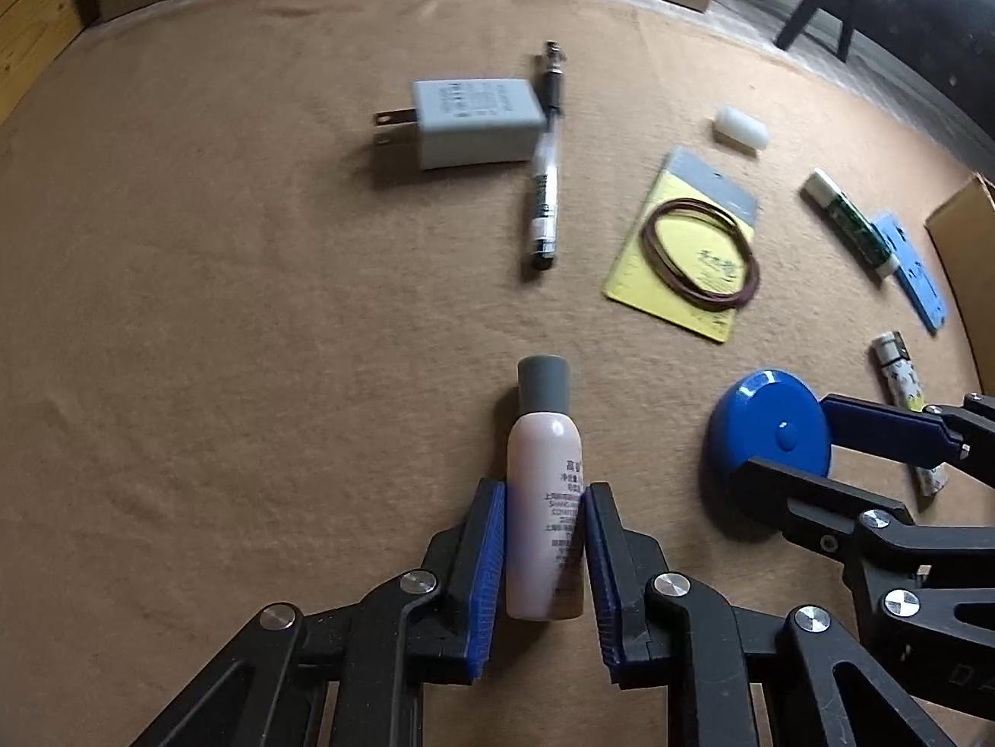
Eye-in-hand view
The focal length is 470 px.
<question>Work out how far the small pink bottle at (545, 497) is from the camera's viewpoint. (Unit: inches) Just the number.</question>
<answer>4.5</answer>
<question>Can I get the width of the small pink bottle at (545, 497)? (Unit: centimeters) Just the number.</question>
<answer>2.0</answer>
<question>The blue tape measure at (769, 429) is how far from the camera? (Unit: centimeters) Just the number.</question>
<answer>14.0</answer>
